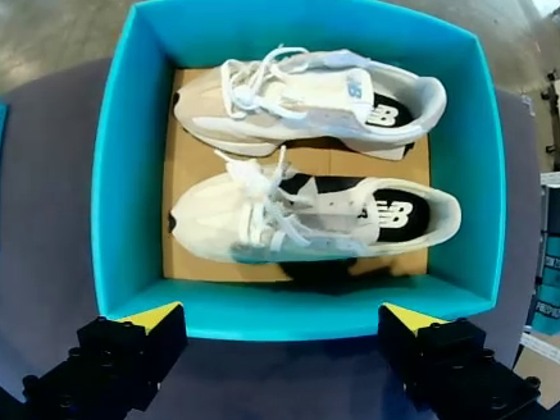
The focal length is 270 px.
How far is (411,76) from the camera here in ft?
0.759

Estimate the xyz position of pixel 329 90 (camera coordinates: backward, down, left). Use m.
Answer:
(-0.234, -0.113, -0.047)

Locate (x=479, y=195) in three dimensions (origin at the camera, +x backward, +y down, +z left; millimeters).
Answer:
(-231, -16, -213)

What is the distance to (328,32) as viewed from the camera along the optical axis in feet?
0.783

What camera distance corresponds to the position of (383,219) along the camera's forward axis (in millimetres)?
283

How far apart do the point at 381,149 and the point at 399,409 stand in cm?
42.4

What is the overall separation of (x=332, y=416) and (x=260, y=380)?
0.140 meters

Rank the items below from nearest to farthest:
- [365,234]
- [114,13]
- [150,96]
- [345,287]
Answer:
[365,234]
[150,96]
[345,287]
[114,13]

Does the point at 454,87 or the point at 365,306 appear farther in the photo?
the point at 454,87

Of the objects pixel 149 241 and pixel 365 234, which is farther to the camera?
pixel 149 241

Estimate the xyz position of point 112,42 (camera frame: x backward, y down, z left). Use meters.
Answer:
(-1.007, -0.874, 0.882)

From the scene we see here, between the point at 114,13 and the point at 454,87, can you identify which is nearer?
the point at 454,87

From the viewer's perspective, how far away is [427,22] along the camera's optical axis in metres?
0.195

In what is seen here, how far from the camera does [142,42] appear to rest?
209 mm

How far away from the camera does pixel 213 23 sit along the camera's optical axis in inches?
8.86

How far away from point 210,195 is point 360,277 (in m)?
0.209

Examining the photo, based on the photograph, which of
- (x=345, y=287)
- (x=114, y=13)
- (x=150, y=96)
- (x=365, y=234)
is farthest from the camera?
(x=114, y=13)

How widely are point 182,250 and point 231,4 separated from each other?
0.280 meters

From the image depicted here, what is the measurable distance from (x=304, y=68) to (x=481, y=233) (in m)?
0.249

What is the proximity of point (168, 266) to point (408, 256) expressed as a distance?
311mm

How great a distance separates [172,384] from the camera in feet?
1.046

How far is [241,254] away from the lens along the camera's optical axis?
24.9cm

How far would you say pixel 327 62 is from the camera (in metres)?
0.225
